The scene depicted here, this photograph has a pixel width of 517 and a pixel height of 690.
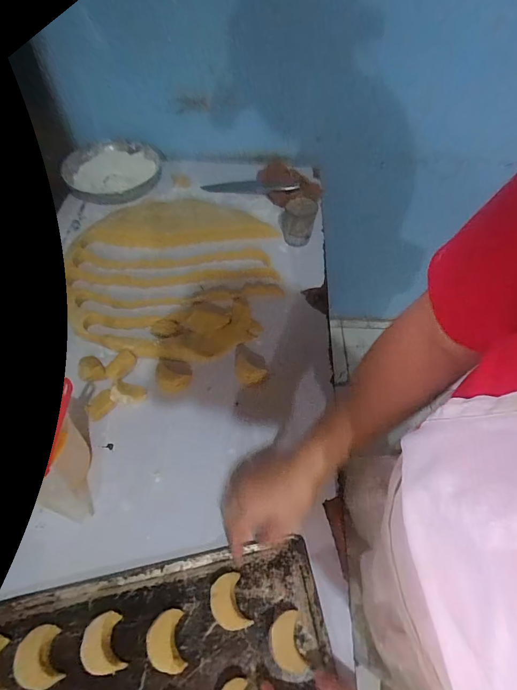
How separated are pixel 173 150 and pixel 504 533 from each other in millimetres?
1285

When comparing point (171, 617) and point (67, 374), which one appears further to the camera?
point (67, 374)

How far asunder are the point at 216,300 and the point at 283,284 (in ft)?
0.540

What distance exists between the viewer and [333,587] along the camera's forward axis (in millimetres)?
480

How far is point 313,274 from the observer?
34.16 inches

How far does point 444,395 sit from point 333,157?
986 millimetres

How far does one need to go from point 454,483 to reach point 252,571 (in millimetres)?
386

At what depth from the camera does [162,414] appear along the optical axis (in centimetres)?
62.8

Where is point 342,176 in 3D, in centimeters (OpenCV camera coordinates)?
(28.2, -56.7, 124.7)

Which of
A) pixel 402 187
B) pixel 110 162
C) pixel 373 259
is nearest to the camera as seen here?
pixel 110 162

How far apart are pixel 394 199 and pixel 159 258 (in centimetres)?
95.8

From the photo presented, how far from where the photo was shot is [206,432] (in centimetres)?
62.0

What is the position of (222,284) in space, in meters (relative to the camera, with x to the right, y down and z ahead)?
(-0.078, -0.133, 0.811)

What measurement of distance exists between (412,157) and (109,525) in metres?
1.337

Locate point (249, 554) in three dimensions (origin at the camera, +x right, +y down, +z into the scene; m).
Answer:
(-0.012, 0.287, 0.506)

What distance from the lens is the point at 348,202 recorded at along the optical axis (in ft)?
4.444

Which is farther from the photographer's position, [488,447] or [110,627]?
[110,627]

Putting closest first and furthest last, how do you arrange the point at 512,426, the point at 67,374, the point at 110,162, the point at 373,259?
1. the point at 512,426
2. the point at 67,374
3. the point at 110,162
4. the point at 373,259

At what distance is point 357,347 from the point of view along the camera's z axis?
66.72 inches

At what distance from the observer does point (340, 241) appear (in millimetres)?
1541

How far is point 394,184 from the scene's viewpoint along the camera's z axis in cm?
131.7

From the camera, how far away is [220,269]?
82.9 centimetres

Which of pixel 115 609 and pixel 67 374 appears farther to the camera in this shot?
pixel 67 374
